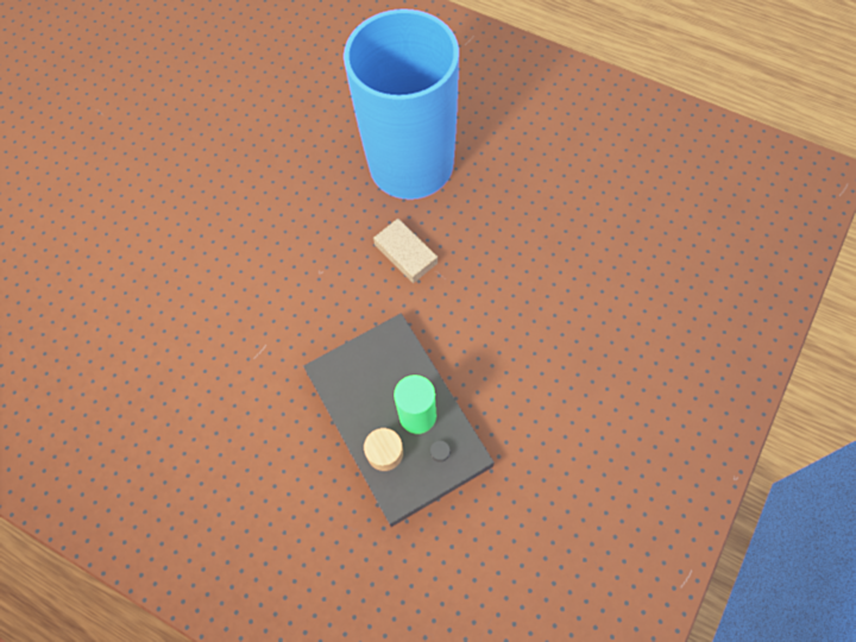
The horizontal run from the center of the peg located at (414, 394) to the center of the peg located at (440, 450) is 1.3 in.
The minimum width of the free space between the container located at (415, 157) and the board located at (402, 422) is 4.6 in.
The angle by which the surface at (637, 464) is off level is 0°.
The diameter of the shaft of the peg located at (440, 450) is 0.6 in.
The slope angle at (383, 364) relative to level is 0°.
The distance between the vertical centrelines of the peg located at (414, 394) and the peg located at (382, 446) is 1.5 in.
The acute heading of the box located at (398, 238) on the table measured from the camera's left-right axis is 48°.
